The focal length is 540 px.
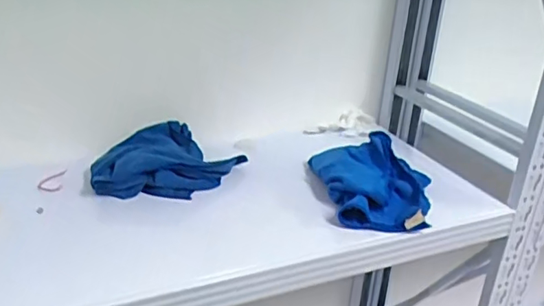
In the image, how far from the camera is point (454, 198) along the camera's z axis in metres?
1.02

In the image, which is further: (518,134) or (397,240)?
(518,134)

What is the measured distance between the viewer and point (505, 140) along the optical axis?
94.9cm

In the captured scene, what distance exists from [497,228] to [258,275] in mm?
427

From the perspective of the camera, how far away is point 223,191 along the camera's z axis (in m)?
0.89

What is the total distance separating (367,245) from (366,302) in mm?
645

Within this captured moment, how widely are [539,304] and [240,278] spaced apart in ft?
4.89

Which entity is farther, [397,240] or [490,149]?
[490,149]

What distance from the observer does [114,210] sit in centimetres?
83.0

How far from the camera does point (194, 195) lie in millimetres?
864

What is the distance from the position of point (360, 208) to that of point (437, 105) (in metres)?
0.38

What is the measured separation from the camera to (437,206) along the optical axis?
1041 mm

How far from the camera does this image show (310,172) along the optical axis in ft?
3.10

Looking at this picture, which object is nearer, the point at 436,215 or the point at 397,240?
the point at 397,240

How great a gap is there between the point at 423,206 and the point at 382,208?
59 millimetres

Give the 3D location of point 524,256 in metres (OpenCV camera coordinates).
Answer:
(0.448, 0.185, 0.960)

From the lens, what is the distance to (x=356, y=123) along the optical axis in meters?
1.14

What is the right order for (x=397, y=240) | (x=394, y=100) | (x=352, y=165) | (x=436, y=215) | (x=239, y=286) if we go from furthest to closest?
1. (x=394, y=100)
2. (x=436, y=215)
3. (x=352, y=165)
4. (x=397, y=240)
5. (x=239, y=286)

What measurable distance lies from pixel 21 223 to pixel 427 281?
93.4cm

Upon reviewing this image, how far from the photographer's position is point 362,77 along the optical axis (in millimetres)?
1139

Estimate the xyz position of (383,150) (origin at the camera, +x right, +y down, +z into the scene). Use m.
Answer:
(0.185, -0.004, 0.898)

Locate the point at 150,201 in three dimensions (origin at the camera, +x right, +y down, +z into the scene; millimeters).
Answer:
(-192, 76, 850)

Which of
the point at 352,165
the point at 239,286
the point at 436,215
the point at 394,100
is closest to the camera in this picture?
the point at 239,286
